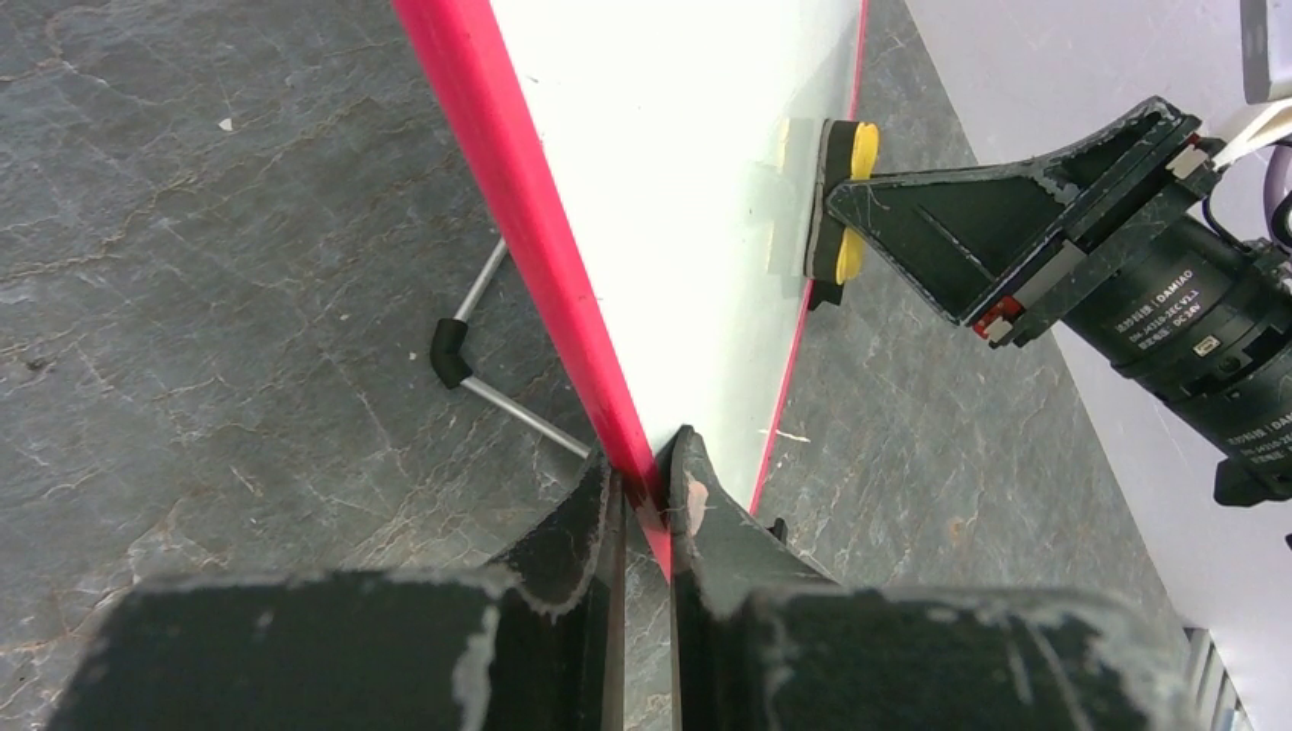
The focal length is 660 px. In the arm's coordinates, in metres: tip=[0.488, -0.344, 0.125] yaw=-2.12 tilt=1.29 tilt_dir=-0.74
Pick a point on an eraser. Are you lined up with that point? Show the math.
Eraser: pixel (864, 150)
Spot straight below the gripper: (478, 509)
Offset right in the image ≈ 0.131 m
Offset up in the image ≈ 0.155 m
Image right, in the arm's axes = (cos(yaw), sin(yaw)) = (cos(-2.12), sin(-2.12)) = (-0.522, -0.853)
Image up, in the arm's axes = (-sin(yaw), cos(yaw)) = (0.853, -0.522)
Move = offset right × image right + offset up × image up = 0.131 × (-0.522, -0.853) + 0.155 × (0.853, -0.522) = (0.064, -0.193) m
Goal = tip + move = (0.488, -0.344) + (0.064, -0.193) = (0.552, -0.537) m
Distance to move = √(0.064² + (-0.193)²) = 0.203 m
Lined up (within 0.02 m)? 0.203 ≥ 0.02, so no
